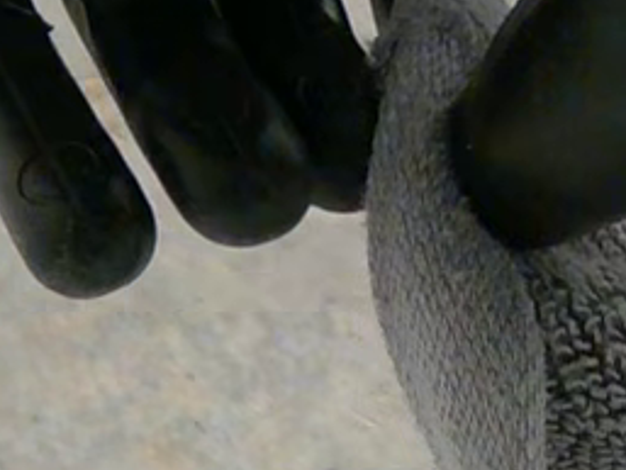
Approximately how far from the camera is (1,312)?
0.625 metres

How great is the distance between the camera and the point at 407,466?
66.3 centimetres

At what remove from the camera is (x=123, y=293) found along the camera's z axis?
0.640 meters

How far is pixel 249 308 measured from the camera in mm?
654

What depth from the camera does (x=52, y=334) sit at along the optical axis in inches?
24.75

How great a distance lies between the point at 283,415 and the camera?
25.62 inches

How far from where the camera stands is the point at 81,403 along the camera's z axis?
62.7 cm

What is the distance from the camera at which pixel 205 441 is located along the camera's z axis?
0.640 metres

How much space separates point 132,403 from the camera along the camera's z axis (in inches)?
24.95
